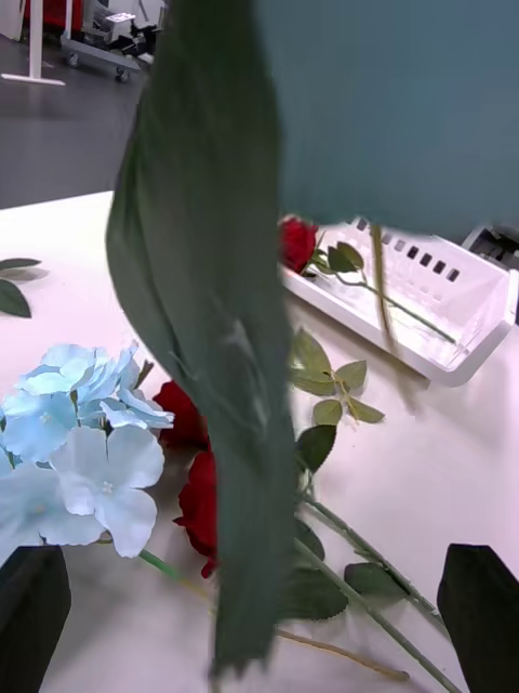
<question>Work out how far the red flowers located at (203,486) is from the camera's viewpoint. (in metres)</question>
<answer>About 0.259 metres.</answer>
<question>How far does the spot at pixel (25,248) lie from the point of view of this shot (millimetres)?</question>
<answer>About 478 millimetres.</answer>
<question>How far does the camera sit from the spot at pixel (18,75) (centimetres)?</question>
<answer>About 357.3 centimetres.</answer>
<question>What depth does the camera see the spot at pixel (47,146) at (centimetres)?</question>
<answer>About 274.4 centimetres.</answer>
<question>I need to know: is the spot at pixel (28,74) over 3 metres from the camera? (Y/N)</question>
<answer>Y.</answer>
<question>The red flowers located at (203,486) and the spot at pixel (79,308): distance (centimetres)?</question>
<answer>About 25.9 centimetres.</answer>
